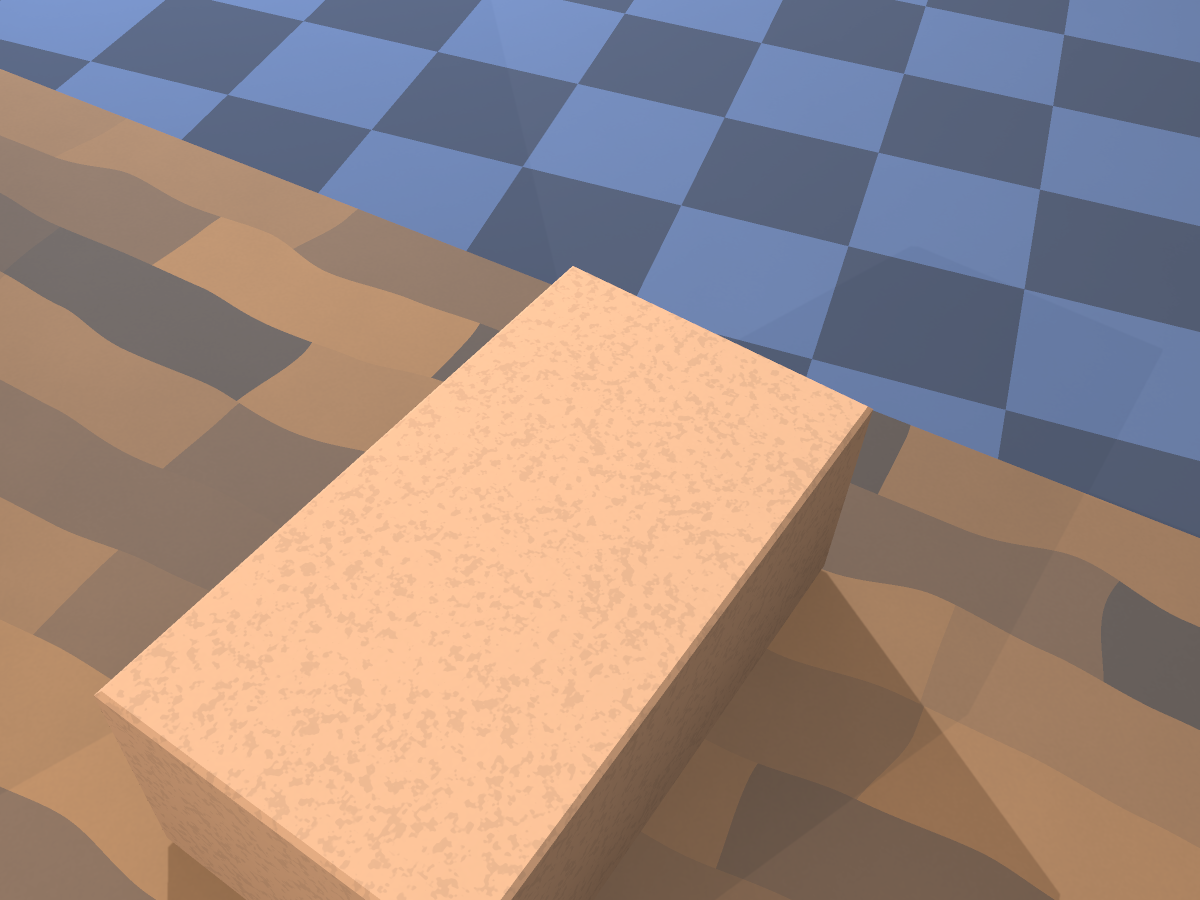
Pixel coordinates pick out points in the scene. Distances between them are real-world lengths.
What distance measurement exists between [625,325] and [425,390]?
6.4 cm

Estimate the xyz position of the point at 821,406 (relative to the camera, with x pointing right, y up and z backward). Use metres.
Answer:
(0.035, 0.007, -0.192)

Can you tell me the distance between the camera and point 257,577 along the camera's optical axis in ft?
0.541

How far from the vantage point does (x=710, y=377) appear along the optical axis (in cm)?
19.5

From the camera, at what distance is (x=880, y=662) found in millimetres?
212

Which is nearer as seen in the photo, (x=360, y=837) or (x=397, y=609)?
(x=360, y=837)

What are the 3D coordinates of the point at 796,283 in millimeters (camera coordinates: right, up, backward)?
(46, 39, -281)

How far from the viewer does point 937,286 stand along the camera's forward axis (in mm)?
283

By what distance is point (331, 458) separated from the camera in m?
0.238

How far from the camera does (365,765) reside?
0.147 m

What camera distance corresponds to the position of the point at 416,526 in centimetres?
17.2

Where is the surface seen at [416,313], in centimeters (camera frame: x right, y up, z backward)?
(-4.1, 3.0, -26.7)

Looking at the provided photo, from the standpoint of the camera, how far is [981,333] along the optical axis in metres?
0.273

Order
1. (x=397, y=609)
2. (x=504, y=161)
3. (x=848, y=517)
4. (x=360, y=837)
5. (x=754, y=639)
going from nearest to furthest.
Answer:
(x=360, y=837) → (x=397, y=609) → (x=754, y=639) → (x=848, y=517) → (x=504, y=161)

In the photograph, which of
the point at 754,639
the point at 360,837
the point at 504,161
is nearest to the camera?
the point at 360,837

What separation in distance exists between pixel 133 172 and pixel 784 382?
0.609 ft

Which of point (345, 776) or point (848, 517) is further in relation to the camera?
point (848, 517)

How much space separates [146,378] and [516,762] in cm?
14.2

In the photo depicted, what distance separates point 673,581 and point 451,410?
46 millimetres

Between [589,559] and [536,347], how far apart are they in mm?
44

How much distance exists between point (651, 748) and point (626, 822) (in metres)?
0.016

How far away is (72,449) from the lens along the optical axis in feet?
0.774
